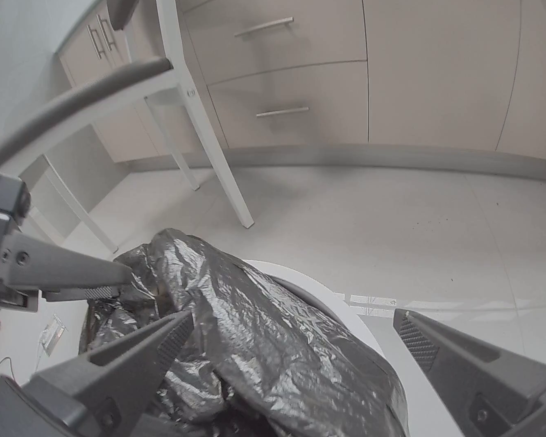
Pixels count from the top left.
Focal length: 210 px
Query: Which one is closer up, the point at (164, 159) or the point at (413, 180)?
Result: Should be the point at (413, 180).
Query: i need the depth for the point at (399, 116)
Report lengths in cm.
Result: It's roughly 44.5 cm from the lens.
Query: Let me know the depth of the point at (374, 325). Report lengths in cm.
Result: The point at (374, 325) sits about 32.6 cm away.
Query: Could you estimate how far the point at (363, 63) is from the camera? Report lengths in cm.
Result: That's 38.7 cm.
Query: What's the camera's distance to the point at (420, 75)? Report lengths in cm.
Result: Roughly 35.4 cm.
Query: Determine whether the point at (340, 51) is positioned at a distance of less than 15 cm from the camera.
Result: nope
Query: In the actual world, the point at (363, 63) is how far from the point at (413, 180)? Report lengths in cm.
Result: My estimate is 36.5 cm.
